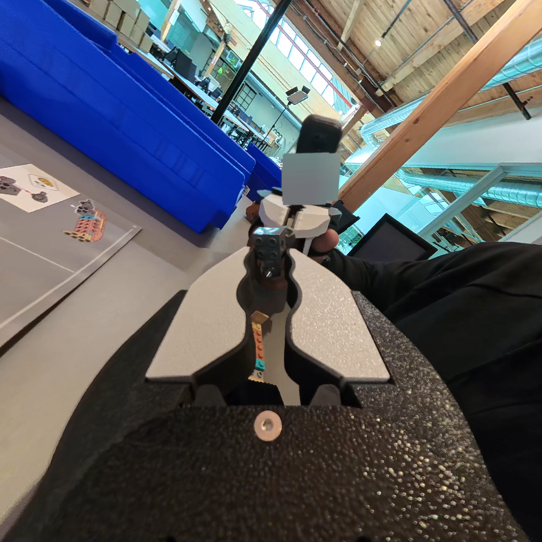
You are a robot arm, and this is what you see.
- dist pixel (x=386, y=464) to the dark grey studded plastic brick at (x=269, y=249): 10 cm
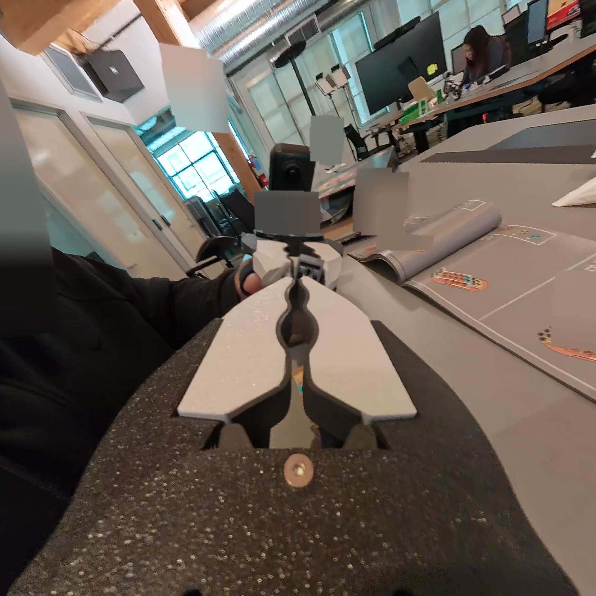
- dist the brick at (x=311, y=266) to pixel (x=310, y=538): 13 cm
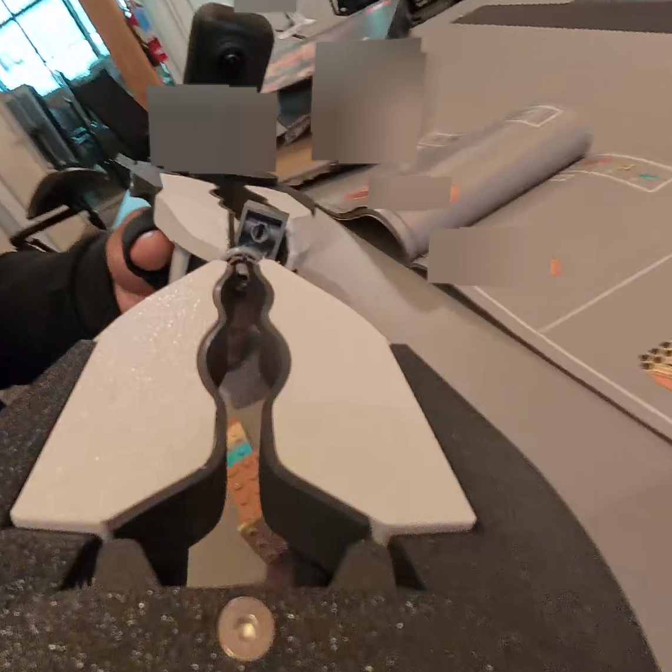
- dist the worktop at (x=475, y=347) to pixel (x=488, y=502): 17 cm
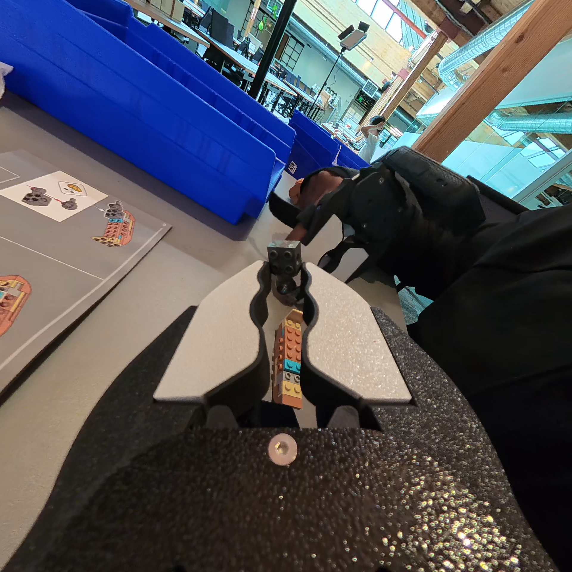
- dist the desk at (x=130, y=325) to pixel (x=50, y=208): 11 cm
